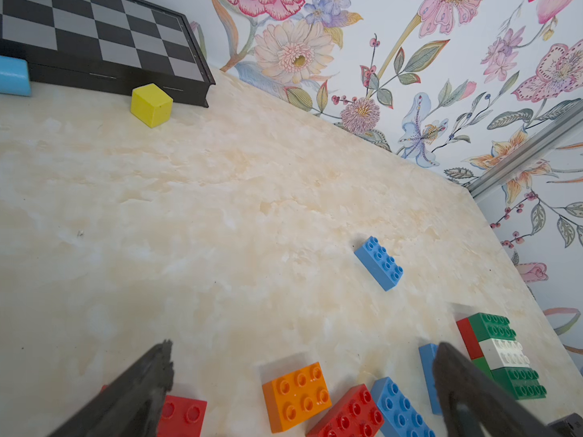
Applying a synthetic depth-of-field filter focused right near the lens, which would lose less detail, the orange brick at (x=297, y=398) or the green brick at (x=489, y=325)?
the orange brick
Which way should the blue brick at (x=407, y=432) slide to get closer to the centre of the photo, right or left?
left
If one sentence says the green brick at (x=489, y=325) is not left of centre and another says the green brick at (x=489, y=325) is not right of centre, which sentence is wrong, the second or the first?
the second
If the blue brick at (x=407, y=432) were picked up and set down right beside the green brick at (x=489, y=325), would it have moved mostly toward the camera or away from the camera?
away from the camera
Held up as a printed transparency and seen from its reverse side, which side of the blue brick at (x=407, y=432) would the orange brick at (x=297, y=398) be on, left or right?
right
